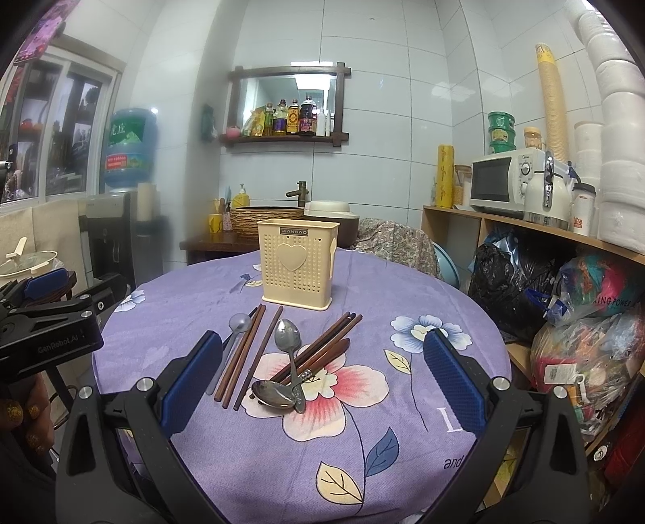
From the viewpoint of this shot, is the surface at (x=323, y=121) under 2000 millimetres away?
yes
What's the spatial distance between the surface at (x=359, y=315) and the surface at (x=407, y=136)?
around 1327 millimetres
Tell me how far into the scene the surface at (x=116, y=210) sits, measured from the camera.
around 766 millimetres
